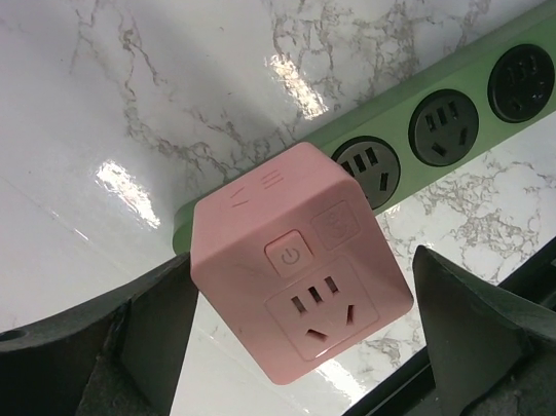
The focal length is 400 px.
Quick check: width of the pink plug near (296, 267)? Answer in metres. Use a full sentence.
The true width of the pink plug near (296, 267) is 0.059 metres.
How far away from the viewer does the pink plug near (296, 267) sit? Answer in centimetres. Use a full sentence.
The depth of the pink plug near (296, 267) is 12.8 centimetres.
